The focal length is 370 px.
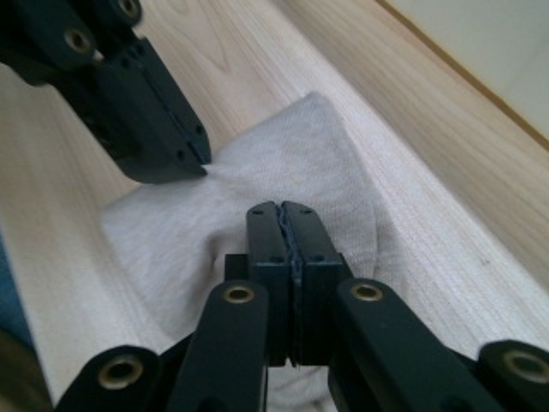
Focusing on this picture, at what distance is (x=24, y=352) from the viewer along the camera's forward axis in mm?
202

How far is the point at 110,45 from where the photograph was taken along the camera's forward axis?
91 millimetres

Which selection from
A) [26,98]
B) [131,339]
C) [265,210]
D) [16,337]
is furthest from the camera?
[16,337]

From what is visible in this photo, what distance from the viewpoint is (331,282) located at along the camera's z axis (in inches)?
2.54

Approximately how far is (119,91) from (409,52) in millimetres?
149

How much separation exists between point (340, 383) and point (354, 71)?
0.502ft

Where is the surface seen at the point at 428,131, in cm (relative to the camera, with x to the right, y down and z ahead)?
(6.6, -3.2, 16.7)

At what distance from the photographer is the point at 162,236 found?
102 mm

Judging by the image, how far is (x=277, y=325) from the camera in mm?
66

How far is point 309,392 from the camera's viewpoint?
0.115 metres

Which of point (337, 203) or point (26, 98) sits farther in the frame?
point (26, 98)

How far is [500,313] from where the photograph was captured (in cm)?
13.7

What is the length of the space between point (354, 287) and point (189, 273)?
5.4 centimetres

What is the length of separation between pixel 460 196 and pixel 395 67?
6.9 centimetres

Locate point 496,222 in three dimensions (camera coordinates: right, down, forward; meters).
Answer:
(0.085, 0.006, 0.150)

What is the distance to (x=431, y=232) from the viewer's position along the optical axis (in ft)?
0.488

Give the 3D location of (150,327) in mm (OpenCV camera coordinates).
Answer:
(-47, 45, 136)

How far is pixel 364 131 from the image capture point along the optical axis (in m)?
0.167

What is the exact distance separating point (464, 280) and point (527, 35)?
0.297 feet

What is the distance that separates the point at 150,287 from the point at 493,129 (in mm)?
153

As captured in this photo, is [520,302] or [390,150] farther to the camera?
[390,150]

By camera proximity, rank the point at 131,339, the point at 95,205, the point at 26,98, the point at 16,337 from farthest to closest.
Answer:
the point at 16,337, the point at 26,98, the point at 95,205, the point at 131,339

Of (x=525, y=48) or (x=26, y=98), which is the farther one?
(x=26, y=98)
